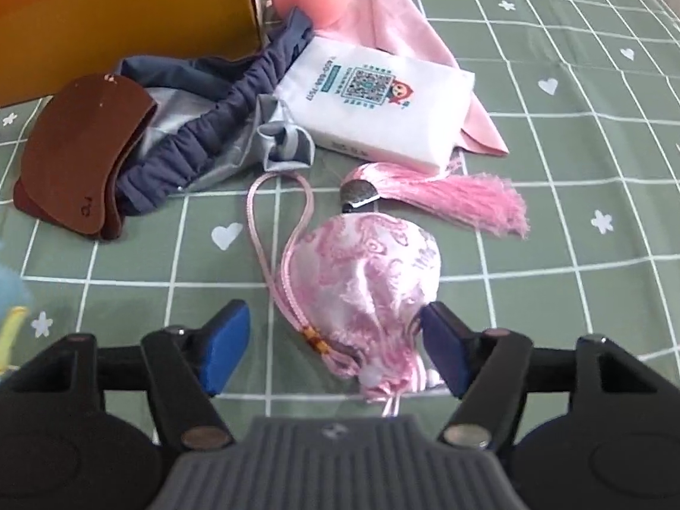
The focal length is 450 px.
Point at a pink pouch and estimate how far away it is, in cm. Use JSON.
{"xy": [368, 280], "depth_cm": 15.1}
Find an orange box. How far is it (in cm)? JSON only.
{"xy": [95, 6], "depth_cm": 21.1}
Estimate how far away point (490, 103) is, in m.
0.24
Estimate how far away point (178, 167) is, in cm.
19.7
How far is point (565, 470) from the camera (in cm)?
5.2
